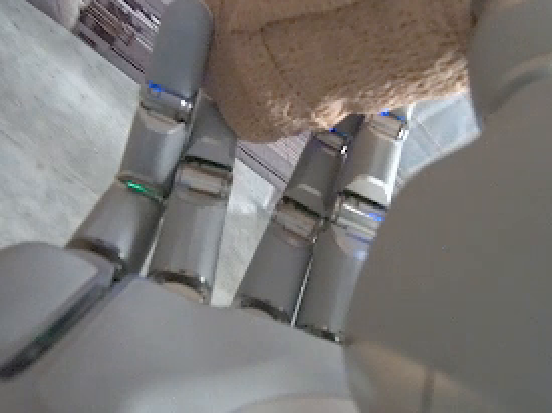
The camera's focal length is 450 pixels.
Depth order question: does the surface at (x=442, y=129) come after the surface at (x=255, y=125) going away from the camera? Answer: Yes.
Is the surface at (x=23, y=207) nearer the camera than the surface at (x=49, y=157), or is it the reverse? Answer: The surface at (x=23, y=207).
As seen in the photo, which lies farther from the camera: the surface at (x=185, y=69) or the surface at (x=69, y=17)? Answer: The surface at (x=69, y=17).
